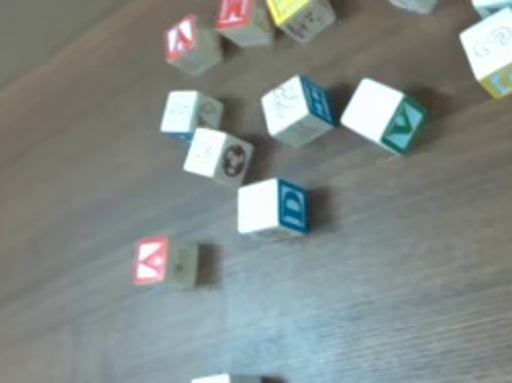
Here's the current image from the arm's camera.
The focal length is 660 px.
the Z-marked cube at pixel <384, 117> width (real) = 2.9 centimeters.
the Z-marked cube at pixel <384, 117> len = 4.2 centimeters.
viewer distance to the Z-marked cube at pixel <384, 117> = 36.4 centimeters.
